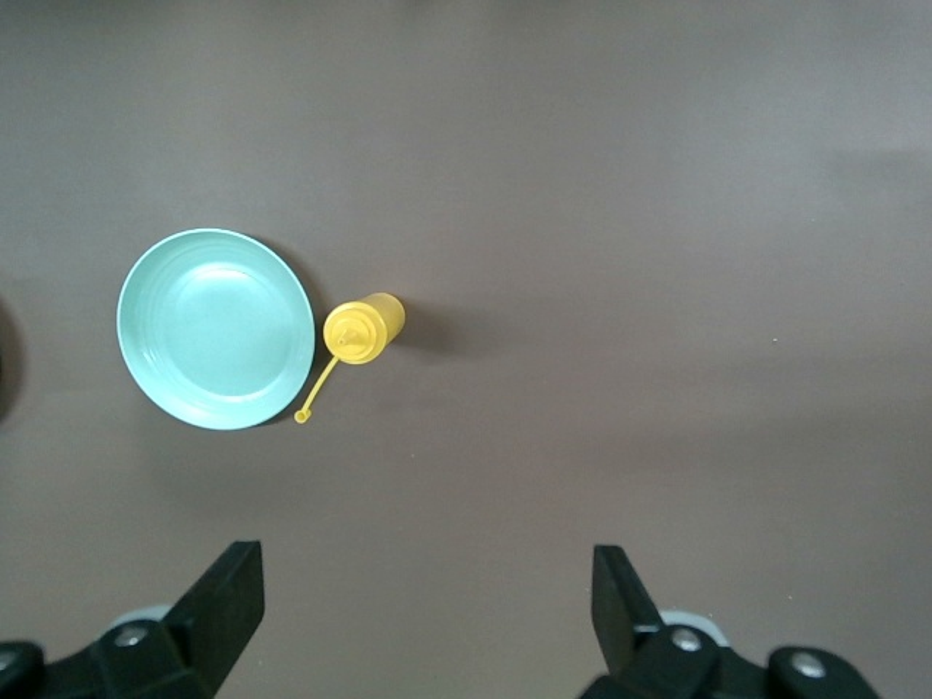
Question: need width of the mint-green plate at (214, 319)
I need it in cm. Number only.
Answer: 19.6

